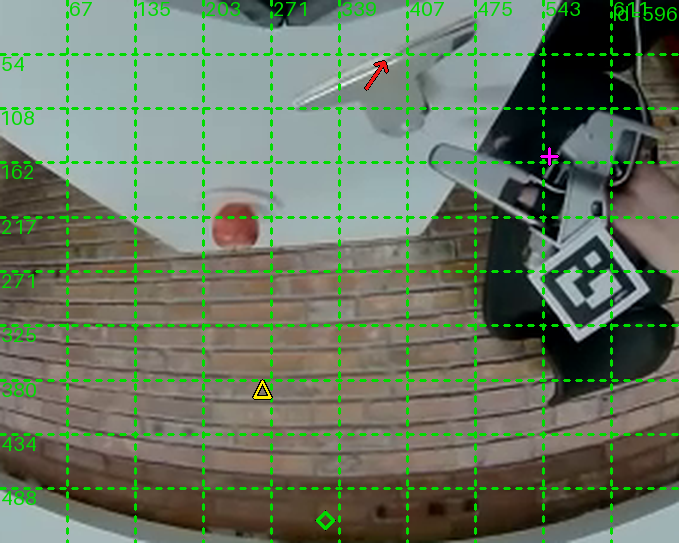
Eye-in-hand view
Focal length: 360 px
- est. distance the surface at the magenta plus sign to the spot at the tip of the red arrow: 17.1 cm
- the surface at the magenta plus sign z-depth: 29.4 cm
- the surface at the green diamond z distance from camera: 79.7 cm
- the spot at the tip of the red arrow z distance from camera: 29.4 cm
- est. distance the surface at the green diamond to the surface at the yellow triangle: 34.3 cm
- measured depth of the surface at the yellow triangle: 86.0 cm
